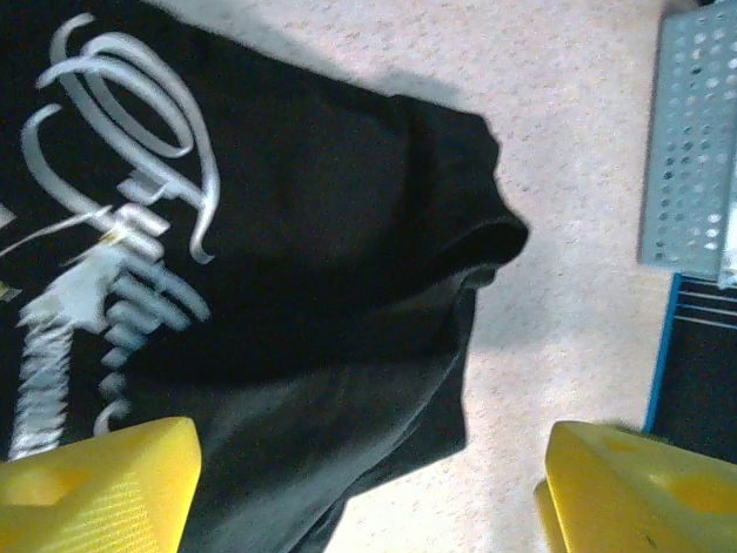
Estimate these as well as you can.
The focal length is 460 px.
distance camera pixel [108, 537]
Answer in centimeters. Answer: around 6.4 cm
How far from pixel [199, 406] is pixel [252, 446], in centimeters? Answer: around 2.4 cm
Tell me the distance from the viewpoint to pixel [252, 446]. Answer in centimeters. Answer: around 16.1 cm
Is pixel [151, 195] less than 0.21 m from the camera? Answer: yes
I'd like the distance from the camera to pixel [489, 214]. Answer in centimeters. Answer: around 23.1 cm
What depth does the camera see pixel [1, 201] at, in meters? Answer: around 0.140 m
